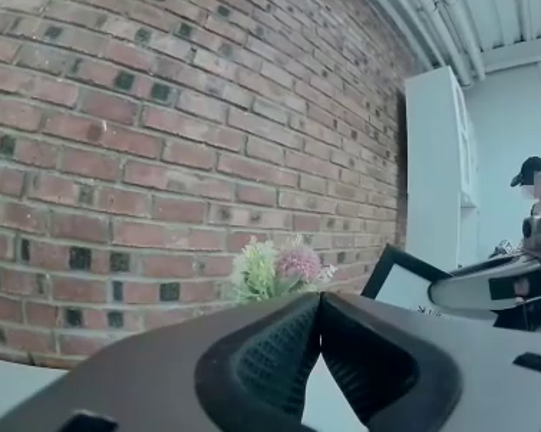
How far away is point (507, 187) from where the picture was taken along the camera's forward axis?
1.175 metres

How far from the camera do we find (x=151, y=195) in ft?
1.474

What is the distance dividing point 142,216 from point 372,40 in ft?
4.292

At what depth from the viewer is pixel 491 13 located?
2.468 feet

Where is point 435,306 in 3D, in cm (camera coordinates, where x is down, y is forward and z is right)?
(9.2, 16.2, 14.9)

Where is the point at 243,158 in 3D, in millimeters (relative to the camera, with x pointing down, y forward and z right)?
(-145, 550, -73)

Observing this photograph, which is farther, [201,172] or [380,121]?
[380,121]

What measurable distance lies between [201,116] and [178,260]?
330 millimetres

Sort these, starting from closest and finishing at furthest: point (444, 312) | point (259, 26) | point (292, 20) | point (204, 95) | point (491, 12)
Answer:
point (444, 312)
point (204, 95)
point (259, 26)
point (292, 20)
point (491, 12)

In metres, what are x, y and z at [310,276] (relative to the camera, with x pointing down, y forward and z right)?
(0.098, 0.343, 0.062)

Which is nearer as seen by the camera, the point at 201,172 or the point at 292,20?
the point at 201,172

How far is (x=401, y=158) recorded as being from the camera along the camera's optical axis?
1030 millimetres

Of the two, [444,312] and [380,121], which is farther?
[380,121]

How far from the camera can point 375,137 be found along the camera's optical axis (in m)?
0.873

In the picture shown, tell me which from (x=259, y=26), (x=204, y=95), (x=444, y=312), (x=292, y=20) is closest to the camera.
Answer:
(x=444, y=312)

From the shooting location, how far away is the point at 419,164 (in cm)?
88.7

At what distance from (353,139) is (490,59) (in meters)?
2.248

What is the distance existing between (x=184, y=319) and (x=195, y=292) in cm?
7.0

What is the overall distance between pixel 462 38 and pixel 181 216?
7.117 ft

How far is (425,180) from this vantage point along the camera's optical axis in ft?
2.828

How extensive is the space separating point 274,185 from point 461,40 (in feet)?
6.774

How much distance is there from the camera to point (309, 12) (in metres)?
0.623

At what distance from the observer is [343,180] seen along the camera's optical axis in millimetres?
760
